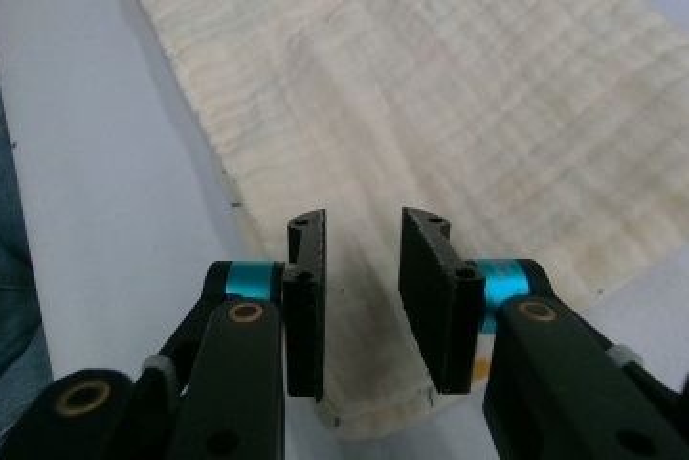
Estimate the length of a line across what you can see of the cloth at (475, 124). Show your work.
Actual size: about 13.0 cm
Edge pixels: (244, 226), (688, 32)
Size in the image = sqrt((688 - 244)^2 + (226 - 32)^2) = 485 px
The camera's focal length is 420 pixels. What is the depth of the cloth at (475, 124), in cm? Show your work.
Depth = focal length * actual size / size in the image = 420 * 13.0 / 485 = 11.3 cm
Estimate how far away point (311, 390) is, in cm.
7.4
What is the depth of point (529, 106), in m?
0.120
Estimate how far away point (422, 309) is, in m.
0.083
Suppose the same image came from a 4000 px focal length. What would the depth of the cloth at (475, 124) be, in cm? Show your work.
Depth = focal length * actual size / size in the image = 4000 * 13.0 / 485 = 107.2 cm
